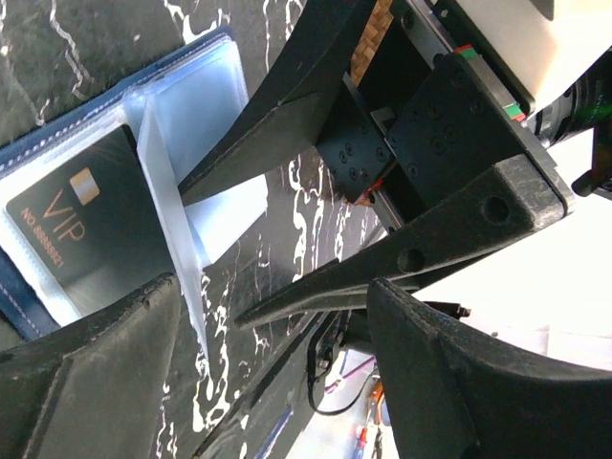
**Question:** Test item: indicate whether the card holder at (171, 107) is located left or right of the gripper.
**Answer:** left

**Question:** Estimate how far the grey credit card at (84, 212) sits to the left or right of the gripper tips. [millimeters] No need to be exact. Use signs: + is right.
**Answer:** -72

**Question:** would 10 mm of forward travel leave the gripper short of the grey credit card at (84, 212)
**Answer:** Yes.

**Question:** Tell me whether the jaws would still fall short of the card holder at (171, 107) once pushed 60 mm along their axis.
**Answer:** Yes.

